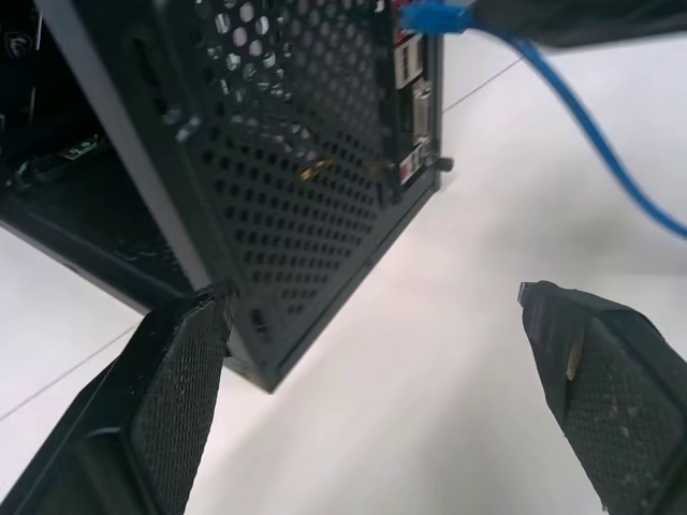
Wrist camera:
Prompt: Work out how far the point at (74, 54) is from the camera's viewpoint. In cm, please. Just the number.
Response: 9.8

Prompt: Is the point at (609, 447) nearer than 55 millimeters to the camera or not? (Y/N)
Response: N.

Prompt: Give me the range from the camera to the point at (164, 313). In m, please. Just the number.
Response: 0.078

